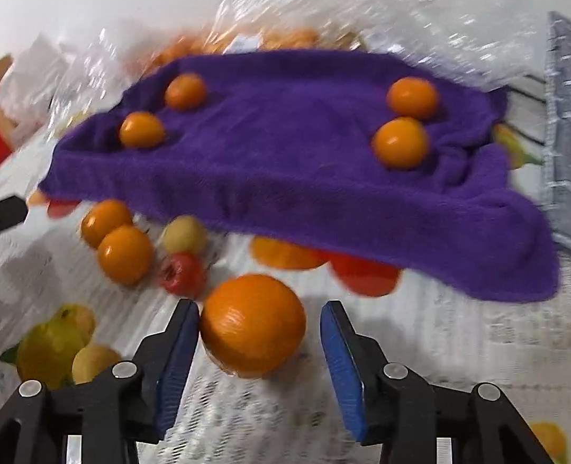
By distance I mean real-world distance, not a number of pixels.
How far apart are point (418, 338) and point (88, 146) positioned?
29.2 centimetres

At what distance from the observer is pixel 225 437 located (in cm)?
11.1

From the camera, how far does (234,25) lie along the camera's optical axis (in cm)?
38.7

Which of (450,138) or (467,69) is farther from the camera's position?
(467,69)

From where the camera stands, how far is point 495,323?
0.418ft

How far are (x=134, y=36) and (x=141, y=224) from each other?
343 mm

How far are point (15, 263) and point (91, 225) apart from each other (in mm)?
102

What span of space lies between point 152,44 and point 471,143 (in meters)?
0.432

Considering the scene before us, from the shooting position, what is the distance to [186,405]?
4.81 inches

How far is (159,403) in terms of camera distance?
0.067 m

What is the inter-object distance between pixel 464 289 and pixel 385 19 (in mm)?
285

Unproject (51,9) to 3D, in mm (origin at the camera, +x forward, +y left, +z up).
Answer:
(486, 544, 534)

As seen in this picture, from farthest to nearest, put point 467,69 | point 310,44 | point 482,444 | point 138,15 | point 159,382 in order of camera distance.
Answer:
point 138,15 > point 310,44 > point 467,69 > point 159,382 > point 482,444

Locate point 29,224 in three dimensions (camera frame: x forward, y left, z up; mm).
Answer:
(222, 223, 5)

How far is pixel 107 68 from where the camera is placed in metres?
0.359

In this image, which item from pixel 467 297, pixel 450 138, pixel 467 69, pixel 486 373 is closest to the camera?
pixel 486 373

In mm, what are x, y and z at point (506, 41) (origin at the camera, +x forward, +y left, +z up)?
(207, -205, 169)

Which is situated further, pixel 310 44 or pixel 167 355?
pixel 310 44

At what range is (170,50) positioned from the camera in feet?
1.326

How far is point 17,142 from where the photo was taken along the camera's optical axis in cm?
59.7

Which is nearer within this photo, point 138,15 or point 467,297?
point 467,297

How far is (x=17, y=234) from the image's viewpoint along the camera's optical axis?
0.217m

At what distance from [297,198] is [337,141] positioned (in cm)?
8.9
